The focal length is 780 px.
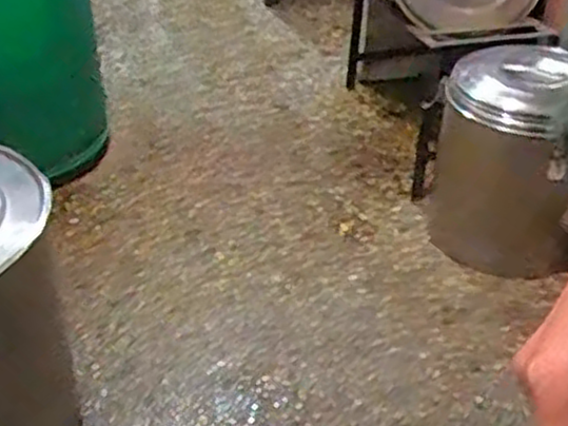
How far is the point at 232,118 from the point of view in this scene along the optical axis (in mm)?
2357

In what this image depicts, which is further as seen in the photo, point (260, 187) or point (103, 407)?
point (260, 187)

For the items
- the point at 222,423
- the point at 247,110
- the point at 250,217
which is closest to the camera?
the point at 222,423

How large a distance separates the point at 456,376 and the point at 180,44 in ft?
5.737

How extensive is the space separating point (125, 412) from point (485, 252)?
840 millimetres

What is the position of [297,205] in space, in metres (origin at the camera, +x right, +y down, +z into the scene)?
(0.032, -0.020, 1.970)

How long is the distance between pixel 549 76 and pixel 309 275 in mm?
645

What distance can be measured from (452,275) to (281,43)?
1345 millimetres

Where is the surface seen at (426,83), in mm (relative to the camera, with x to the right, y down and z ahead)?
(410, -376, 2314)

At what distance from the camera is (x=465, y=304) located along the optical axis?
1.646m

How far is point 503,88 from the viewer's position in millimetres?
1657

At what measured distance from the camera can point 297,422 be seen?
1.415 meters

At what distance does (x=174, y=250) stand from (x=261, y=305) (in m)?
0.283

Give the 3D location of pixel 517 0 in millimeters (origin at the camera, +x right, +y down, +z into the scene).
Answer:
(558, -511, 1934)

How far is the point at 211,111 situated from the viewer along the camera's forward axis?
2.418 metres

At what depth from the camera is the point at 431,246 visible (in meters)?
1.835

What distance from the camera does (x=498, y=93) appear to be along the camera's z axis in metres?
1.660

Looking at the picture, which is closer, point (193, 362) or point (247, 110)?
point (193, 362)

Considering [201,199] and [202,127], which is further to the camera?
[202,127]

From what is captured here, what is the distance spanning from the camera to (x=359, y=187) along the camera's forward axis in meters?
2.033

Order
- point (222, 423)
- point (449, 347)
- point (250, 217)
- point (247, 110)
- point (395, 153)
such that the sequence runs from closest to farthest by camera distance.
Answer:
point (222, 423) < point (449, 347) < point (250, 217) < point (395, 153) < point (247, 110)

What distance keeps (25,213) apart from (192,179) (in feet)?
2.964

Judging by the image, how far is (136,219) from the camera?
191.4 centimetres
